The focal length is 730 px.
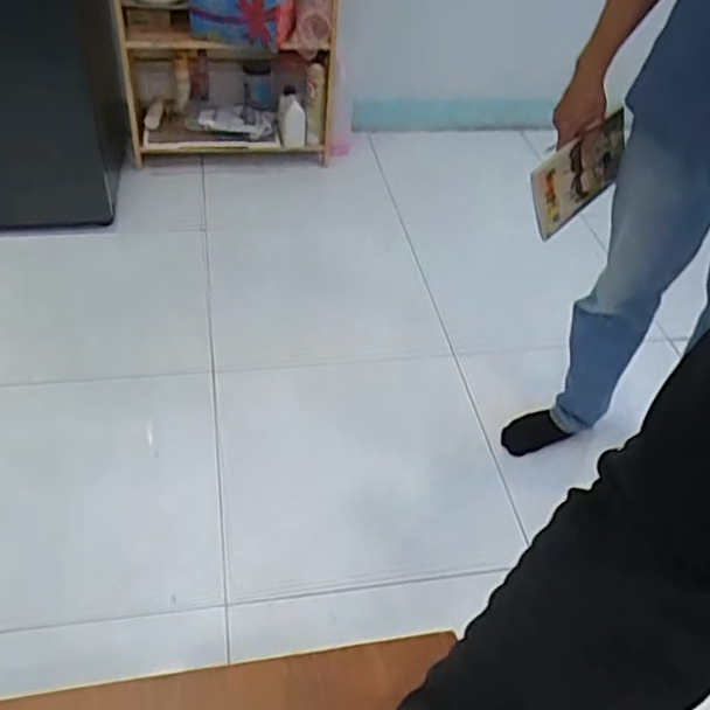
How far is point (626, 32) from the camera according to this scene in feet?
3.859

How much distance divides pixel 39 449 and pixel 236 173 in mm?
1169

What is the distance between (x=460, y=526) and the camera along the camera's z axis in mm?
1545

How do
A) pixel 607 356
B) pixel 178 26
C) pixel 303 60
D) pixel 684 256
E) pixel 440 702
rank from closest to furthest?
1. pixel 440 702
2. pixel 684 256
3. pixel 607 356
4. pixel 178 26
5. pixel 303 60

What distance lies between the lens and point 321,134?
270.9 cm

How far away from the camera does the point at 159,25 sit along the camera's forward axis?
238.5cm

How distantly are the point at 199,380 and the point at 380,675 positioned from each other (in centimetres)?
125.5

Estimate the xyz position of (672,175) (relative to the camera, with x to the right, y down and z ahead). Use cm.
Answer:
(49.5, -28.0, 114.2)

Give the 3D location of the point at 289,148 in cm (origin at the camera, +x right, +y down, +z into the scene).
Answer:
(-23.8, -74.4, 264.4)

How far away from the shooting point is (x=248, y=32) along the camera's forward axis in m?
2.581

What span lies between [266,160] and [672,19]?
160.9 centimetres

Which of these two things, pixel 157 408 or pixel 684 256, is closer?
pixel 684 256

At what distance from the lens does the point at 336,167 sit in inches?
108.26

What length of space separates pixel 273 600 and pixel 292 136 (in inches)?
70.86

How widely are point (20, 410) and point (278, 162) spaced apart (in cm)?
134.7

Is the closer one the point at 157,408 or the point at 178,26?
the point at 157,408

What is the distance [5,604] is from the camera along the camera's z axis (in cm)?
130.4

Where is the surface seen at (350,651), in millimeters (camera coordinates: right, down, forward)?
(-3, 210, 519)

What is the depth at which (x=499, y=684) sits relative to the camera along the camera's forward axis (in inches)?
13.48

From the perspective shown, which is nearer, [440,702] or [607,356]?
[440,702]

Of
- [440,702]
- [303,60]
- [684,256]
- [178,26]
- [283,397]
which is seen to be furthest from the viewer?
[303,60]

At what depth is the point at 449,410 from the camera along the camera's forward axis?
1.850 meters

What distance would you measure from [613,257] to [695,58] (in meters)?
0.360
